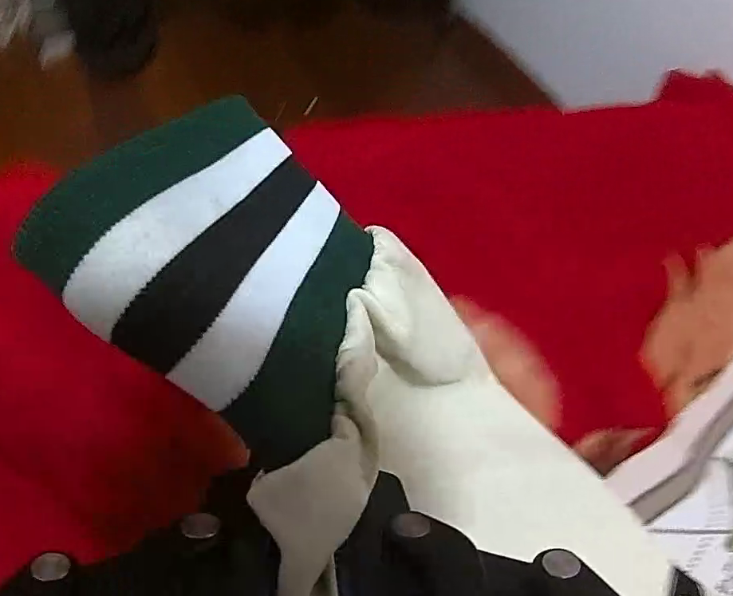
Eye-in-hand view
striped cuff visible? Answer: yes
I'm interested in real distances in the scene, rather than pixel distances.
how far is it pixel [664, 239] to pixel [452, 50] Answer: Pixel [664, 239] and pixel [452, 50] are 1.137 metres apart.
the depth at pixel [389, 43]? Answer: The depth of pixel [389, 43] is 1.209 metres.
